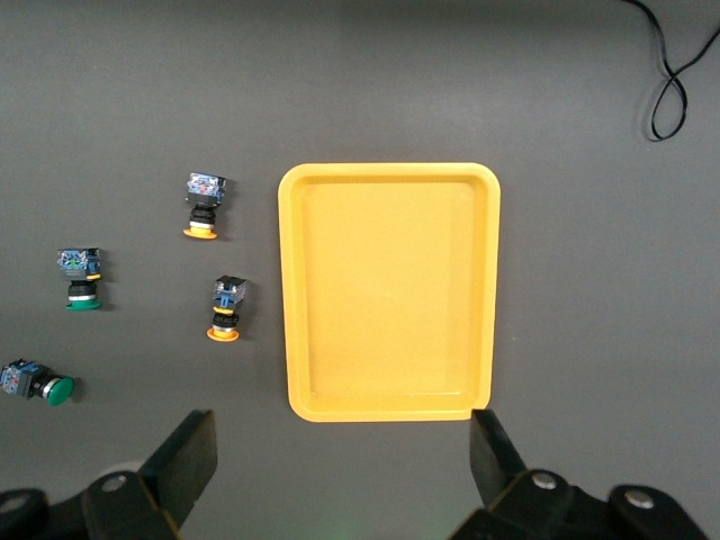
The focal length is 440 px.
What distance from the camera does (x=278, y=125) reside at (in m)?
0.531

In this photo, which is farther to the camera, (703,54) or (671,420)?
(671,420)

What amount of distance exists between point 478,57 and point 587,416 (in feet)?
1.638

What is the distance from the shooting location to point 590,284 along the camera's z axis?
568mm

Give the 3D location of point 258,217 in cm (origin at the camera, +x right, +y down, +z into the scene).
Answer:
(-13.3, -6.9, 55.4)

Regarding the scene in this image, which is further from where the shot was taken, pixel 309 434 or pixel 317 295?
pixel 309 434

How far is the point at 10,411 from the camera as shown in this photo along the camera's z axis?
0.607 meters

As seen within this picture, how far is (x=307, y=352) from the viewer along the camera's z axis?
0.581 meters

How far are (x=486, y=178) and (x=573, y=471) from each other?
1.450 ft

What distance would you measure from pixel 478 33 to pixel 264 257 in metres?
0.376

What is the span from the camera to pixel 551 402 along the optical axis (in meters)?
0.601

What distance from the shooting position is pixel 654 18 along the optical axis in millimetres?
506

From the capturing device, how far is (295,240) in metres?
0.539

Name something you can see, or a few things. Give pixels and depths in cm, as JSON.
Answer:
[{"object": "yellow tray", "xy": [388, 294], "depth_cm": 56.9}]

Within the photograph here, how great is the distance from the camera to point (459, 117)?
529 millimetres

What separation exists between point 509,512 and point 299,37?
54.4 cm

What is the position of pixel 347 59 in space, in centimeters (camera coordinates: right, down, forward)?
(-1.9, -25.3, 51.6)
